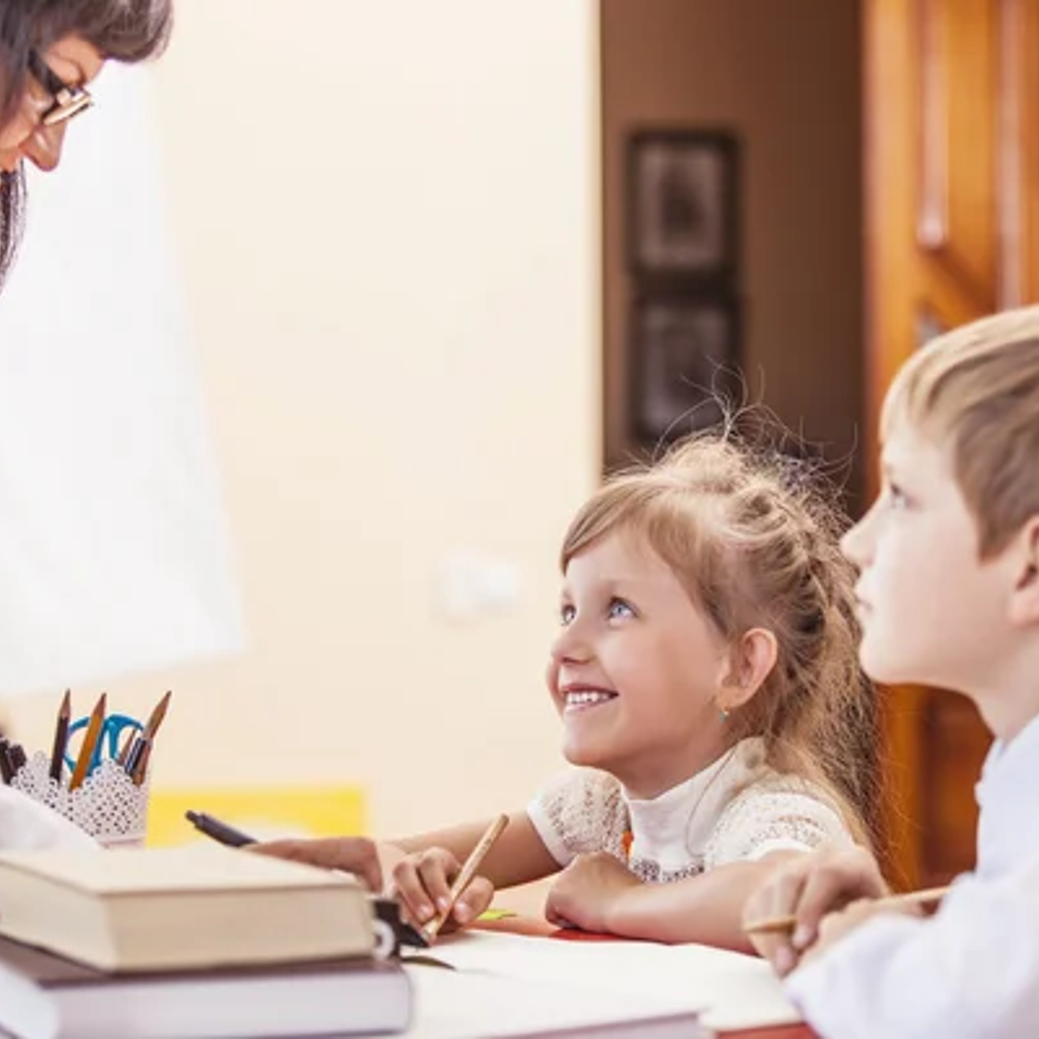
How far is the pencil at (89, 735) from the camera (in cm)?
200.2
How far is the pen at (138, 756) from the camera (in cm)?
200.6
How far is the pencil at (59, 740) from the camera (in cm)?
201.0
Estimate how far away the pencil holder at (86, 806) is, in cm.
199.5
